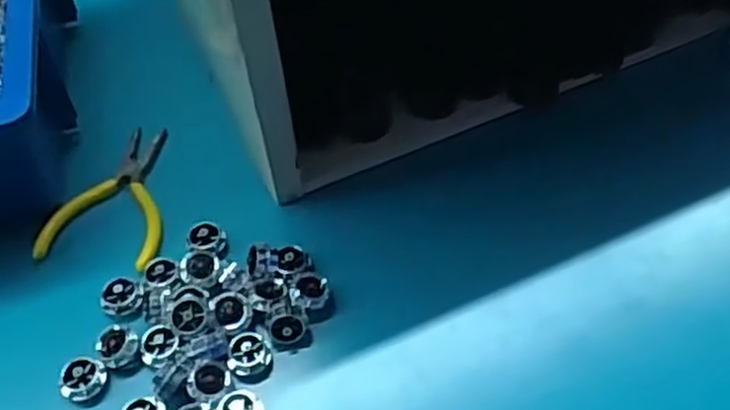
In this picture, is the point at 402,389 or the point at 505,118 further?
the point at 505,118

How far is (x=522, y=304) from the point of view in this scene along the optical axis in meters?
0.462

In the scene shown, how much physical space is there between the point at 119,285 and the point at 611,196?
328 mm

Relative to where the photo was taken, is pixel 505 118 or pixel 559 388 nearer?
pixel 559 388

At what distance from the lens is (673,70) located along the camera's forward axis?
554mm

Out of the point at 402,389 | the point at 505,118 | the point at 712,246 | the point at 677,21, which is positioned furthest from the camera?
the point at 677,21

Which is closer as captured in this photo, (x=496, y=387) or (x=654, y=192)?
(x=496, y=387)

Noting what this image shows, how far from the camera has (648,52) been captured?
22.16 inches

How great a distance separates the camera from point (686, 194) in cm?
51.1

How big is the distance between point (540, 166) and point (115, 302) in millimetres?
296

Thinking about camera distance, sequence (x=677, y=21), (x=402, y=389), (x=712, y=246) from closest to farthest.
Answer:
(x=402, y=389) → (x=712, y=246) → (x=677, y=21)

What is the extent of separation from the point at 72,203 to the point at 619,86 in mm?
399

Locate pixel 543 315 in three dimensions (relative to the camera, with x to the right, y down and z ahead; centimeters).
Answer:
(11.0, 6.9, 45.9)

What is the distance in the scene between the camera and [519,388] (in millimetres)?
437

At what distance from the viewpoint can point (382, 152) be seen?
0.531m

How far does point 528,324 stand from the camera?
45.6 centimetres

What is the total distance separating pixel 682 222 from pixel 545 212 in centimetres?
9.1

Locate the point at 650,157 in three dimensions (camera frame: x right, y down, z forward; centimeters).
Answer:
(20.4, -3.4, 53.1)

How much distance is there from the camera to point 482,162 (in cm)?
52.4

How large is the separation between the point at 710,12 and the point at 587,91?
140 mm

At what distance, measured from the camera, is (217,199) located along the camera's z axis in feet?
1.694

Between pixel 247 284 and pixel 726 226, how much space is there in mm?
315

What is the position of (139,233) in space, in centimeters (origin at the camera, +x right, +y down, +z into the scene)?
(-15.1, 1.9, 49.7)
